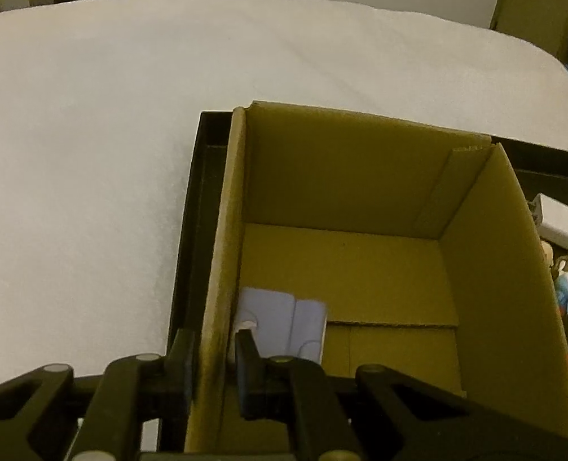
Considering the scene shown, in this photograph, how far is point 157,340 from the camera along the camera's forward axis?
226 millimetres

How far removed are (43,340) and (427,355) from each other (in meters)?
0.226

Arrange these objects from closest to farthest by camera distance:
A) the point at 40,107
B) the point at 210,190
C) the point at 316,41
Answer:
the point at 210,190, the point at 40,107, the point at 316,41

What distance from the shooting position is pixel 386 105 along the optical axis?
405mm

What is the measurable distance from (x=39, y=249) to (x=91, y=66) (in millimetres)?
256

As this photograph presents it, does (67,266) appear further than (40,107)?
No

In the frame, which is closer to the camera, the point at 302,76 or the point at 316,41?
the point at 302,76

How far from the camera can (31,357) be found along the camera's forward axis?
0.672 feet

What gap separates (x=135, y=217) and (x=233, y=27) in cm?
32.7

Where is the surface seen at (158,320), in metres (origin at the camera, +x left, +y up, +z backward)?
(0.072, -0.053, -0.234)

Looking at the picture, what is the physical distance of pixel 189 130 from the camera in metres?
0.345

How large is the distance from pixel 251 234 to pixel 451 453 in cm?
21.1

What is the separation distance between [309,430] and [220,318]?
84 mm

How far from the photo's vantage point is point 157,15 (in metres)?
0.500

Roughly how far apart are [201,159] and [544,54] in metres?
0.637

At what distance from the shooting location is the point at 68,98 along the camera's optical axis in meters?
0.365

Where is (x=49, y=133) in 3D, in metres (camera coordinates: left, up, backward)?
(0.207, 0.090, -0.328)

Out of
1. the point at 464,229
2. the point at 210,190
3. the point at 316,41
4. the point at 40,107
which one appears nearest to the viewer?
the point at 464,229

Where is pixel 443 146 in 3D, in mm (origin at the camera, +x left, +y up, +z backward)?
(-89, 46, -219)

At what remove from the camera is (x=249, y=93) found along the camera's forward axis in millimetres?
391

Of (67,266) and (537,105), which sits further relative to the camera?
(537,105)

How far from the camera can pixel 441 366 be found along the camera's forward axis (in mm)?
224

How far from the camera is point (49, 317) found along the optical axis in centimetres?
22.3
